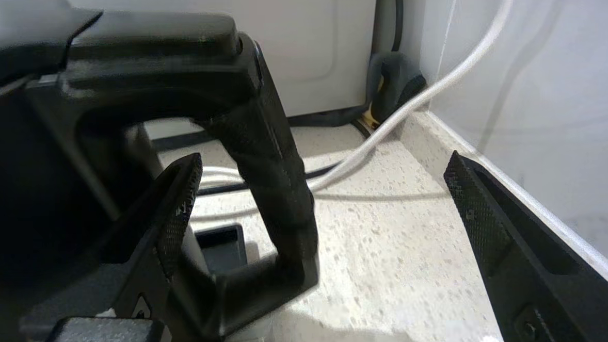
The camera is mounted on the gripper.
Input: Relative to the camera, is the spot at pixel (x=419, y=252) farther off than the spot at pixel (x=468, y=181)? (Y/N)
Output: Y
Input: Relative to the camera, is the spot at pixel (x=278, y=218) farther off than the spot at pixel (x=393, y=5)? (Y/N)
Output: N
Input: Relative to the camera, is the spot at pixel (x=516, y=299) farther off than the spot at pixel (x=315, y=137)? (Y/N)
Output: N
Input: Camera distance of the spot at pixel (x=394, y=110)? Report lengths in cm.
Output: 34.5cm
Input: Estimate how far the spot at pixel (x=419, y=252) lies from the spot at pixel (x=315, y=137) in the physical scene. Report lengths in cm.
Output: 16.5cm
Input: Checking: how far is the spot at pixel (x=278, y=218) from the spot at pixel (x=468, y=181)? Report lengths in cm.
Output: 6.3cm
